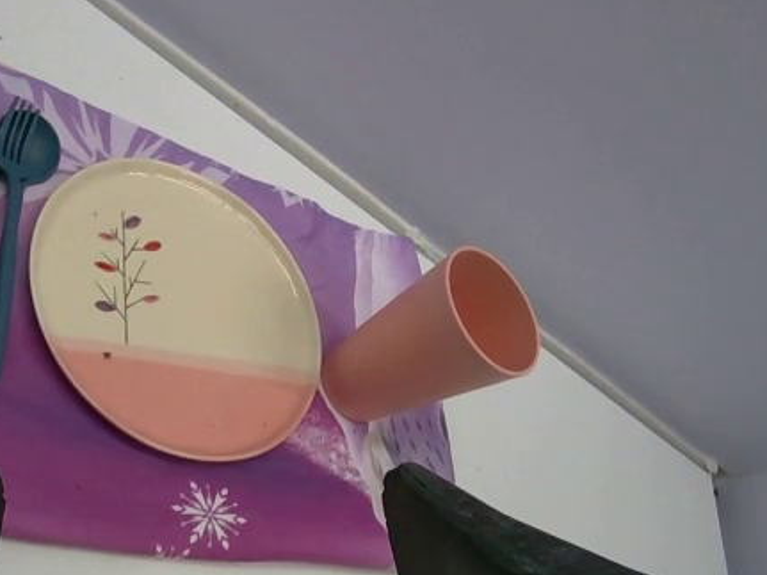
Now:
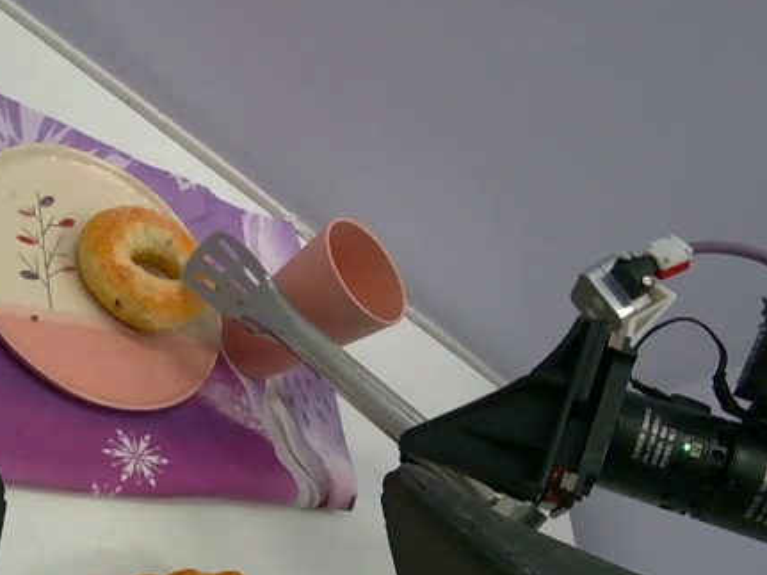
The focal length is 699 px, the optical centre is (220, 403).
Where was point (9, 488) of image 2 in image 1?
[64, 549]
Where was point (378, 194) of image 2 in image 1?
[514, 209]
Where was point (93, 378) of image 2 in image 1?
[168, 423]
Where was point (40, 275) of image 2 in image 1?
[117, 305]
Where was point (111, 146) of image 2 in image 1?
[209, 159]
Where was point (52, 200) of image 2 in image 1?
[138, 220]
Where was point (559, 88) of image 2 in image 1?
[758, 83]
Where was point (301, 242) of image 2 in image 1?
[422, 264]
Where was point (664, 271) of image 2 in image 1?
moved
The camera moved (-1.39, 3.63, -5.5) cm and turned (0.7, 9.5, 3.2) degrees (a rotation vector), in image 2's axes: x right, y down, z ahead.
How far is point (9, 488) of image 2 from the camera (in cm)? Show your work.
In image 1: (64, 549)
Lens distortion: small
Without the rotation = (64, 549) rotated by (-0.7, -9.5, -3.2) degrees = (-55, 578)
Disparity in y = 578 − 488 = 90 px
Pixels from centre = 578 − 403 = 175 px
Depth = (focal length × move down − pixels from centre × move ahead) / disparity = (699 × 3.63 − 175 × (-5.5)) / 90 = (2537.37 − (-962.5)) / 90 = 3499.87 / 90 = 38.9 cm
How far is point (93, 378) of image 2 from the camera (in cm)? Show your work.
In image 1: (168, 423)
Lens distortion: small
Without the rotation = (168, 423) rotated by (-0.7, -9.5, -3.2) degrees = (50, 438)
Disparity in y = 438 − 378 = 60 px
Pixels from centre = 438 − 403 = 35 px
Depth = (focal length × move down − pixels from centre × move ahead) / disparity = (699 × 3.63 − 35 × (-5.5)) / 60 = (2537.37 − (-192.5)) / 60 = 2729.87 / 60 = 45.5 cm
